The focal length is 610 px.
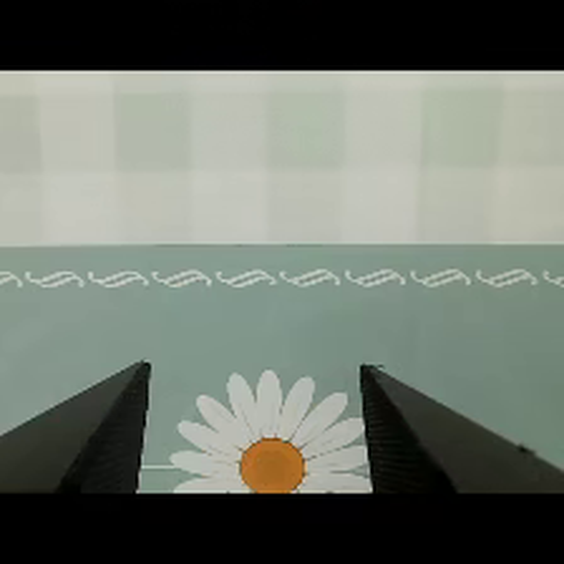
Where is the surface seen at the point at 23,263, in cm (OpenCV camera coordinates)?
(-12.9, -1.6, 32.8)

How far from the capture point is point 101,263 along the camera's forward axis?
1.068ft

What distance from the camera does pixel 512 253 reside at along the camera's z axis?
1.043 feet

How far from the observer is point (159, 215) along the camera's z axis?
1.047 ft

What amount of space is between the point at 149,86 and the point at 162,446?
0.649ft

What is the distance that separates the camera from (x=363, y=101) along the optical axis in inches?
11.93

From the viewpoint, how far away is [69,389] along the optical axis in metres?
0.342

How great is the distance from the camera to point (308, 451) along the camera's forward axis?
34.5 centimetres

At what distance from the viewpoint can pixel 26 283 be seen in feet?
1.083

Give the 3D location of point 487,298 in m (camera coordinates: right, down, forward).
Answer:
(0.120, 0.004, 0.324)

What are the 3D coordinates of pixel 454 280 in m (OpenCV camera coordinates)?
(0.102, -0.006, 0.322)

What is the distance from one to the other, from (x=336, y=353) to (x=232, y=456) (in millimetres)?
85

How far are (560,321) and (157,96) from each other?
0.243m

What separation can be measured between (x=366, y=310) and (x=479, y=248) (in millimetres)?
68

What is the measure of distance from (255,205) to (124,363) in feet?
0.375

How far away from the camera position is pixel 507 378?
0.333 meters

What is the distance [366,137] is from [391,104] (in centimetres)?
2.0

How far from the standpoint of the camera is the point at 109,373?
337mm
